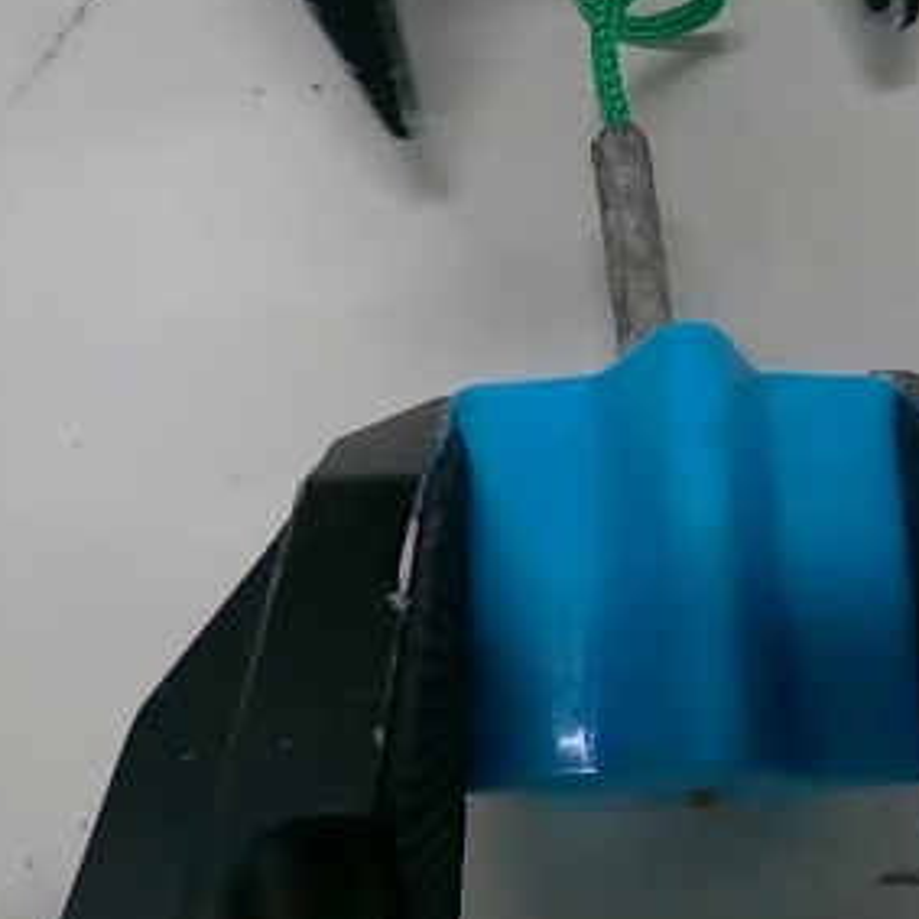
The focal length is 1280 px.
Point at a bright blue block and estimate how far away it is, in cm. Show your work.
Position in the image: (686, 586)
Edge pixels: (683, 326), (700, 793)
Size in pixels = sqrt((700 - 683)^2 + (793 - 326)^2) = 467 px
True size: about 3.1 cm
Depth = focal length * true size / size in pixels = 1280 * 3.1 / 467 = 8.5 cm
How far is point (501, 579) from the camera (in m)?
0.085
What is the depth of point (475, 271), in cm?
12.3
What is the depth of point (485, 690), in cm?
8.3
